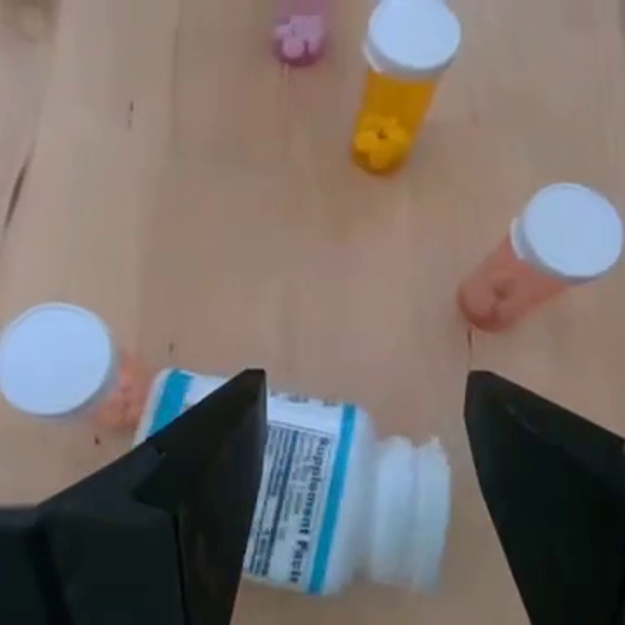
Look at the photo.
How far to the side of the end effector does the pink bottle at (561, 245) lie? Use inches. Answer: right: 2.1 inches
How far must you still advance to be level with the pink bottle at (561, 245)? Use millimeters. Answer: 41 millimeters
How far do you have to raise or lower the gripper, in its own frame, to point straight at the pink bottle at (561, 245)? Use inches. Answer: up: 0.9 inches
